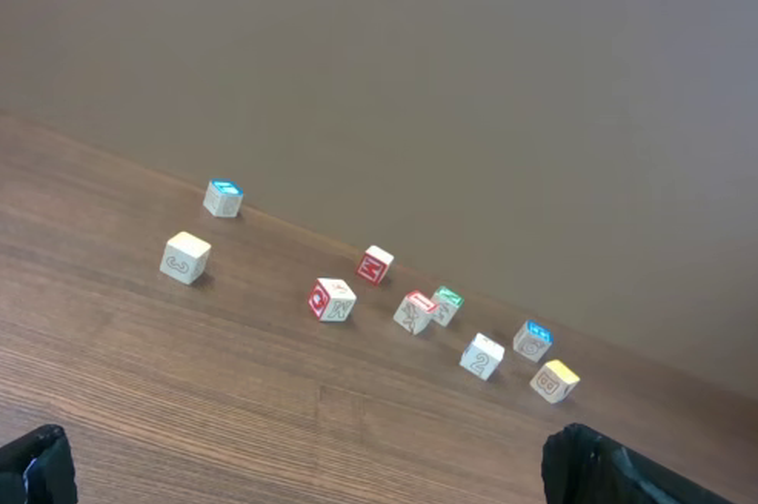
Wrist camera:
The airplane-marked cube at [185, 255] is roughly 3.5cm across.
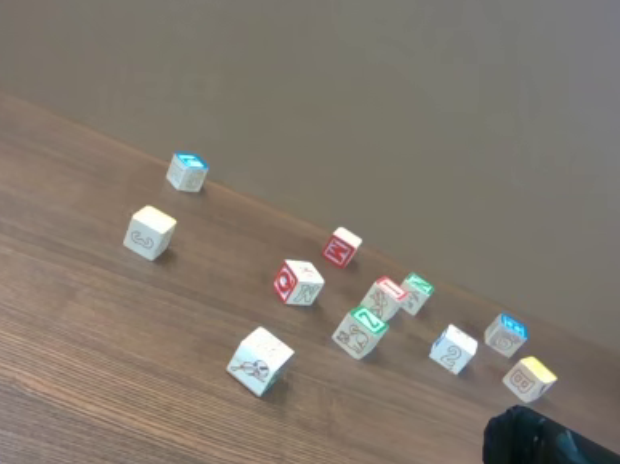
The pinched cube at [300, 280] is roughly 3.8cm across.
